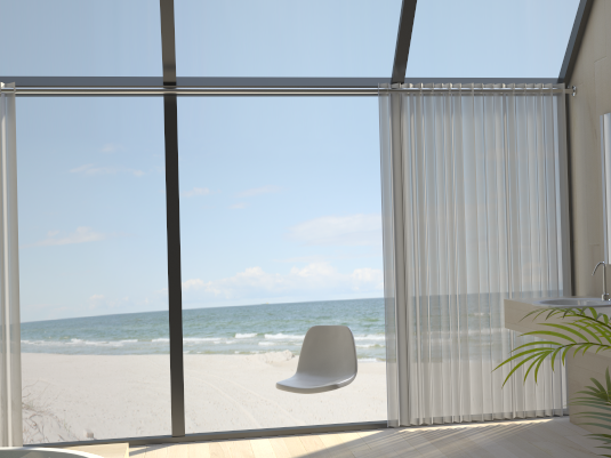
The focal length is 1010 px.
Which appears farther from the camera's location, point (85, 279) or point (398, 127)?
point (85, 279)

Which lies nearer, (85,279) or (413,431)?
(413,431)

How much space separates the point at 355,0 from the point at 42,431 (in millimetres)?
8298

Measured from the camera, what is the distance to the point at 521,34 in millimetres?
16063

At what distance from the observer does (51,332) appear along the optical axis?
51.8 feet

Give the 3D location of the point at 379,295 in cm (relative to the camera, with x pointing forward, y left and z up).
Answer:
(1636, -121, -107)

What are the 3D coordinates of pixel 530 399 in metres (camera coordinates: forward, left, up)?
(6.18, -1.39, -1.05)

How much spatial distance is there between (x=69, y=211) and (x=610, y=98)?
11519 mm

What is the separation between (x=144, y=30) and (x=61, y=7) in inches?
50.3

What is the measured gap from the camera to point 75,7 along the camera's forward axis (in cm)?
1595

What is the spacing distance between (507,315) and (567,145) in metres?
1.19

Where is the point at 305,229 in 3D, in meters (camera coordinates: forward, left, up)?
(16.41, -0.01, 0.00)

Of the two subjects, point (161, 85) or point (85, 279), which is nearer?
point (161, 85)

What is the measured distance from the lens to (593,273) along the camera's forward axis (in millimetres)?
5483

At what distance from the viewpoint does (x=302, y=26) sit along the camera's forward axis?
16426mm

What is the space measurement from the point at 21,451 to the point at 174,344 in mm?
1116

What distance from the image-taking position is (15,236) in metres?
5.84

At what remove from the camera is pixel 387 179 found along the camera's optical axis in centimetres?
608

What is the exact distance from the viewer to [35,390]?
51.5ft

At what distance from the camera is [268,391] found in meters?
16.4

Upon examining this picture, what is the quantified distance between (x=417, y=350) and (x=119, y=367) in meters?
10.7
